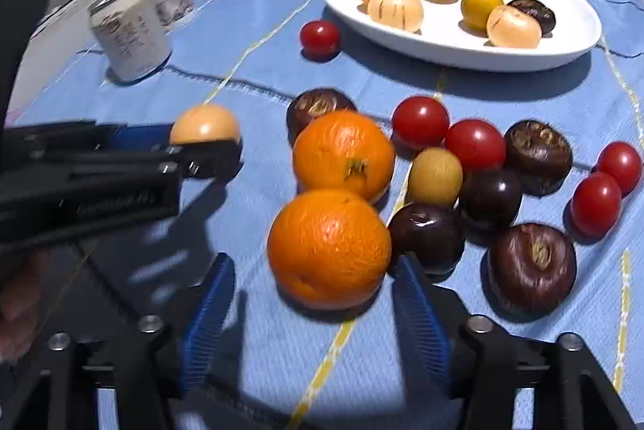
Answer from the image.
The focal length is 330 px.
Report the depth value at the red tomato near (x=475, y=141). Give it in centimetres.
Around 14.3 cm.
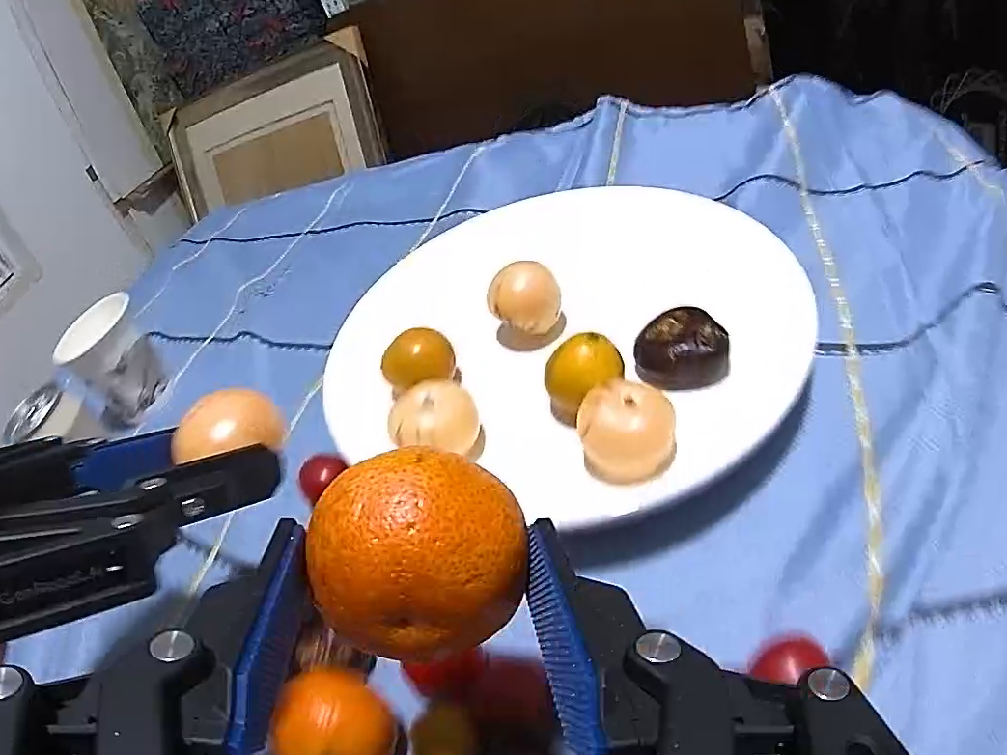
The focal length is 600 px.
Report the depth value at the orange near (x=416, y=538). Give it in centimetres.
Around 10.4 cm.
